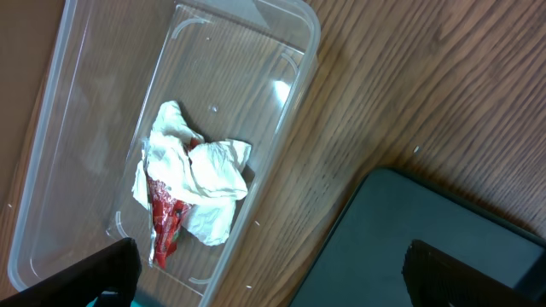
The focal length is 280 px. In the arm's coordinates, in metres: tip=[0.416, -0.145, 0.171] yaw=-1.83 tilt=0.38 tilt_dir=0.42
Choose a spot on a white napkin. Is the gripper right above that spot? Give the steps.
White napkin: at (206, 183)
Spot straight below the gripper: (317, 165)
Offset right in the picture ≈ -0.100 m
Offset up in the picture ≈ -0.017 m
Picture right, in the arm's axes = (cos(yaw), sin(yaw)) = (cos(-1.83), sin(-1.83)) = (-0.256, -0.967)
Picture up, in the arm's axes = (-sin(yaw), cos(yaw)) = (0.967, -0.256)
Move = offset right × picture right + offset up × picture up = -0.100 × (-0.256, -0.967) + (-0.017) × (0.967, -0.256) = (0.009, 0.101) m
Target = tip + move = (0.416, -0.145) + (0.009, 0.101) = (0.425, -0.044) m
Distance to move = √(0.009² + 0.101²) = 0.101 m
Lined up (within 0.02 m)? 0.101 ≥ 0.02, so no
